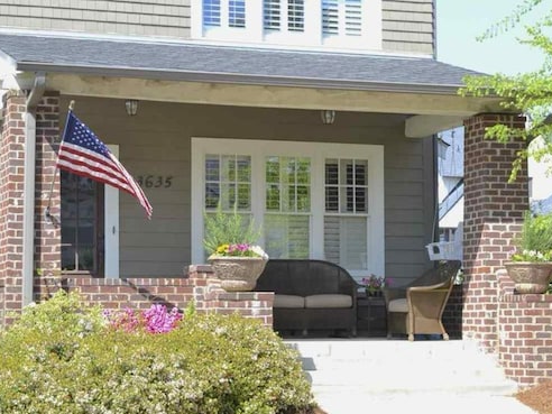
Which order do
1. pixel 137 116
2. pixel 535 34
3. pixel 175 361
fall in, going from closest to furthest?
pixel 175 361, pixel 535 34, pixel 137 116

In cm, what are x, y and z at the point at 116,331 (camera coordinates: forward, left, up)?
(828, 124, -97)

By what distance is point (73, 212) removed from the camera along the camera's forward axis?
1235 cm

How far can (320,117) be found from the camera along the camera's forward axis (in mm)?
12949

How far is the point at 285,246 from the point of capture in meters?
12.8

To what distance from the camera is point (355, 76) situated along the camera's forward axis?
10685mm

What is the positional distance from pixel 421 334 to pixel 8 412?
20.5 ft

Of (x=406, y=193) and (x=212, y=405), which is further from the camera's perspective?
(x=406, y=193)

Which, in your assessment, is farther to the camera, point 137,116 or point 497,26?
point 137,116

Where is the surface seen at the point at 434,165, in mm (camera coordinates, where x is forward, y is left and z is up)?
(13513, -2007, 525)

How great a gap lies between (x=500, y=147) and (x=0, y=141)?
5.35m

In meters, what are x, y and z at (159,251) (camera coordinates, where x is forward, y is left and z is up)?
(12.27, 1.34, -0.52)

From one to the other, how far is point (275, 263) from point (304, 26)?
3.01m

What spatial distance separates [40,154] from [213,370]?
11.0 ft

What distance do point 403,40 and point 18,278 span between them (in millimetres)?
5980

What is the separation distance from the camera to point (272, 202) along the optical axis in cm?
1284

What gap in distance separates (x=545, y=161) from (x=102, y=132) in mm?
4903

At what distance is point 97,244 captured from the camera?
40.2 feet

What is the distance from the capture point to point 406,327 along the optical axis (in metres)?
11.5

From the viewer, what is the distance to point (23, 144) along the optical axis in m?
10.0

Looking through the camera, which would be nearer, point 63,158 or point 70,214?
point 63,158

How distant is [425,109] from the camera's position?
35.8 feet

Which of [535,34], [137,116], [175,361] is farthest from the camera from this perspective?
[137,116]
